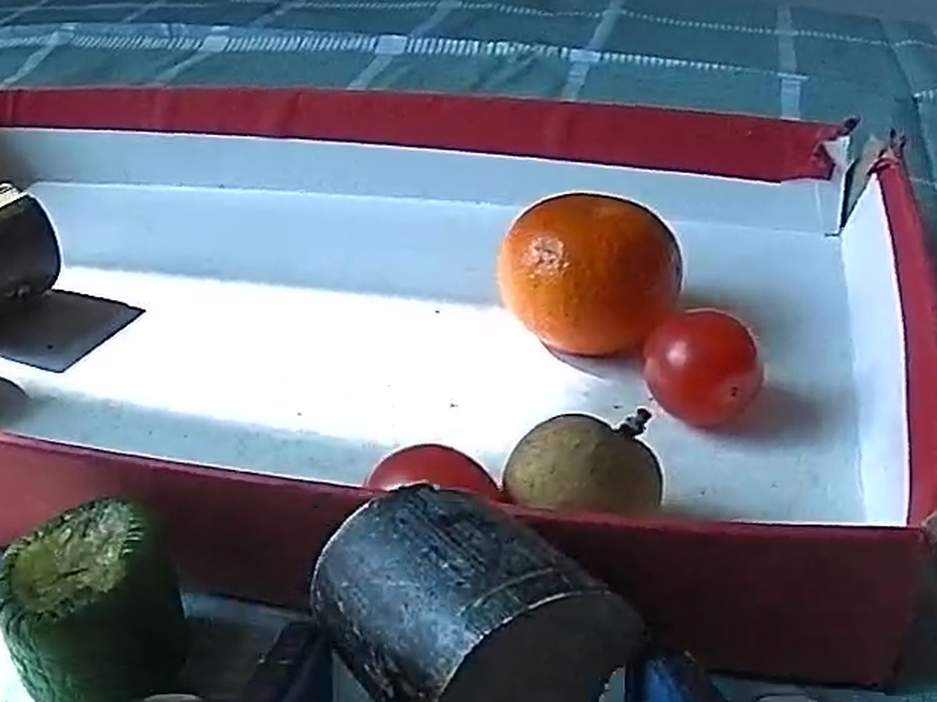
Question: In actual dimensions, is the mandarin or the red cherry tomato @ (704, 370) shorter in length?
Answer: red cherry tomato

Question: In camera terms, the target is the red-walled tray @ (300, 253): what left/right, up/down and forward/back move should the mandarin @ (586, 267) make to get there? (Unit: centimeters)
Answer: left: 7.6, then up: 1.1, then forward: 6.3

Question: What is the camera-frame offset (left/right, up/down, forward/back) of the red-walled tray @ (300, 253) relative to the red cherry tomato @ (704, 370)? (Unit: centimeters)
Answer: left: 10.0, then up: 3.5, then forward: 8.2

